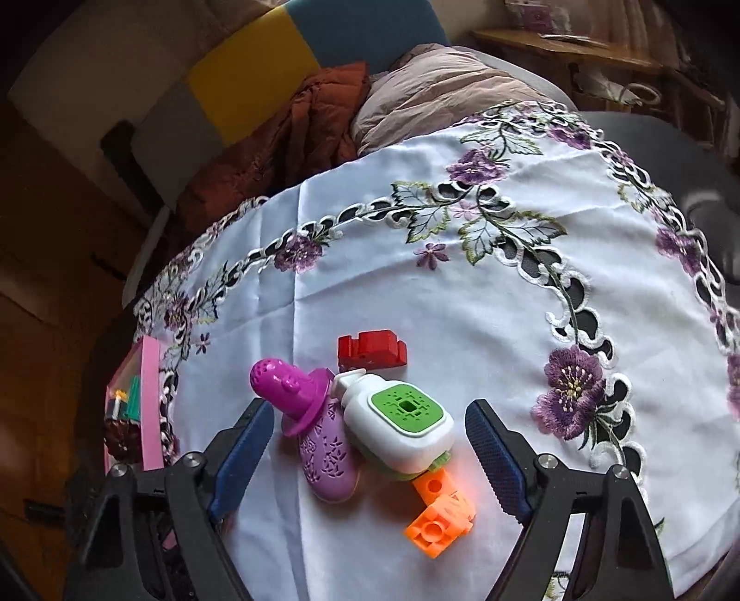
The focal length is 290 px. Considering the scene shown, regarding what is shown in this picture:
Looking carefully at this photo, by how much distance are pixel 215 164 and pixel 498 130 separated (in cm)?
74.2

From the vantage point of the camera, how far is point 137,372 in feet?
1.13

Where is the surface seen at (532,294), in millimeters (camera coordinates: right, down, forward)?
(117, -20, 178)

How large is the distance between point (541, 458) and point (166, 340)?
0.43 m

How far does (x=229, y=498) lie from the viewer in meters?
0.07

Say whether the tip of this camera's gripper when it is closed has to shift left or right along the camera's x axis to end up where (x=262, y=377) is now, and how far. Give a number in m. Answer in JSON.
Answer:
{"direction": "left", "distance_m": 0.069}

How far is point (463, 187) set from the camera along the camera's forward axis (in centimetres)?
24.1

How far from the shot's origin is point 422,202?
25.4 cm

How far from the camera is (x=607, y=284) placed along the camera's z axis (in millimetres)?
153

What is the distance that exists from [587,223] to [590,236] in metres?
0.01

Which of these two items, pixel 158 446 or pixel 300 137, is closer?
pixel 158 446

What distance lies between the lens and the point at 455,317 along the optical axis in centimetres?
19.4

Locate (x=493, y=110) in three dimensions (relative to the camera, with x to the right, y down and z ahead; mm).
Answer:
(180, -307, 294)

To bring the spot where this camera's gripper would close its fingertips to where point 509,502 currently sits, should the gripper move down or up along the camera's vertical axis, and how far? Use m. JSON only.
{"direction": "down", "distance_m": 0.018}

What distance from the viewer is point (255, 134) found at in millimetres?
607

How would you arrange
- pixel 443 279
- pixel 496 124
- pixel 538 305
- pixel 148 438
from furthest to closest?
1. pixel 496 124
2. pixel 148 438
3. pixel 443 279
4. pixel 538 305

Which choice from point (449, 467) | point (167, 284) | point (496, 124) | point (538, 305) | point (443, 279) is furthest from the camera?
point (167, 284)

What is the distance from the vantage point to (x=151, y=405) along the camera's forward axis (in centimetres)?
26.8

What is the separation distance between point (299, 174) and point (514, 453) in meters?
0.59

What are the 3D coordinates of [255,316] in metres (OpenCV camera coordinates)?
(-0.113, -0.007, 0.271)

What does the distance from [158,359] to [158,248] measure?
2.310 ft

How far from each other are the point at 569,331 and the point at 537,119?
29.8 cm

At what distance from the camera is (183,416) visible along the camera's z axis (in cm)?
25.3

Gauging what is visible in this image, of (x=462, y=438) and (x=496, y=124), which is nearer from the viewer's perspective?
(x=462, y=438)

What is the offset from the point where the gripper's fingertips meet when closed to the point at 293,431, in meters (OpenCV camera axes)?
(-0.050, 0.034, 0.042)

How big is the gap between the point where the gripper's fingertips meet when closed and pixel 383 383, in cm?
3.7

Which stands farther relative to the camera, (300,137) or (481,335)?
(300,137)
